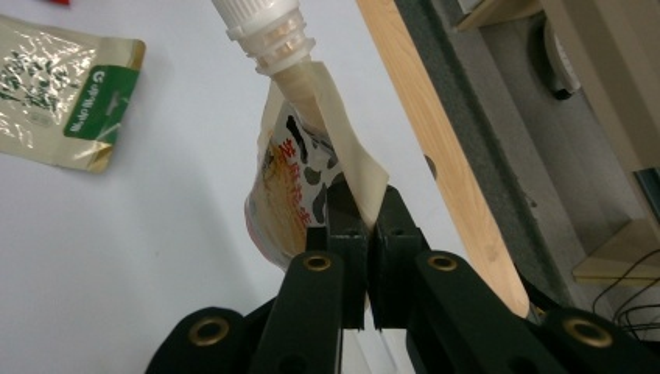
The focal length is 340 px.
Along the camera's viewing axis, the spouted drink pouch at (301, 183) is 127 millimeters out.
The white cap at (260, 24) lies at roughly 73 millimeters from the camera.
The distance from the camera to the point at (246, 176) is 348 millimeters.
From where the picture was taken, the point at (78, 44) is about 309 millimeters away.
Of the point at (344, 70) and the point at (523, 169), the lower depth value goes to the point at (344, 70).
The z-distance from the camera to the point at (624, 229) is 1557 millimeters.
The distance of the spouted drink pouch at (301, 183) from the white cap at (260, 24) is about 64 millimeters.
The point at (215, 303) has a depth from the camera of 310 millimeters.
